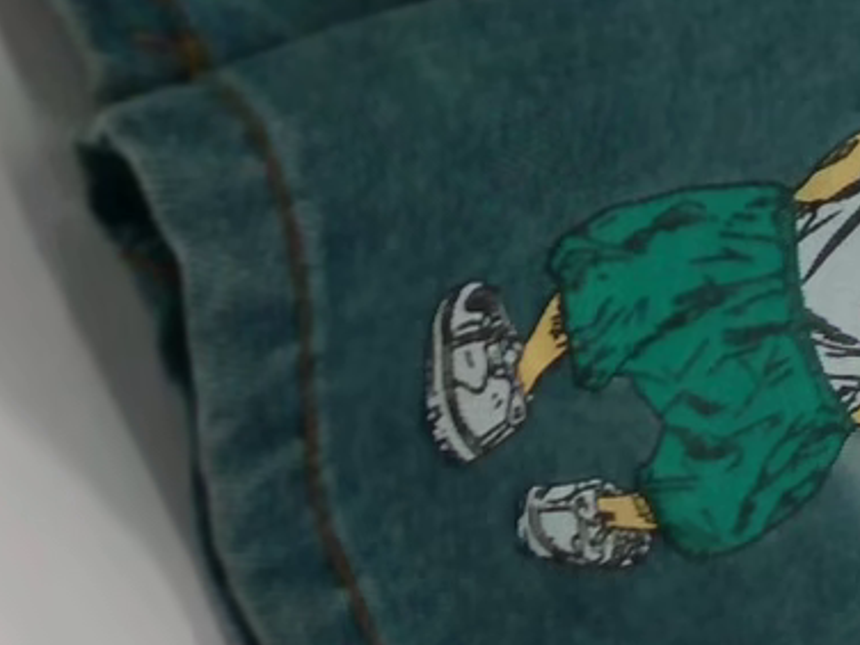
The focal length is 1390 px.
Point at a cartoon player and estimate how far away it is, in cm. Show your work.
Pixel: (774, 316)
Edge pixels: (698, 189), (838, 456)
Apparent span = sqrt((838 - 698)^2 + (456 - 189)^2) = 301 px
Real span: about 5.4 cm
Distance from the camera = focal length * real span / apparent span = 1390 * 5.4 / 301 = 24.9 cm
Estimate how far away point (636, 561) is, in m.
0.220
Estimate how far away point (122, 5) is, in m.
0.185
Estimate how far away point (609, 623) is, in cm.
21.4
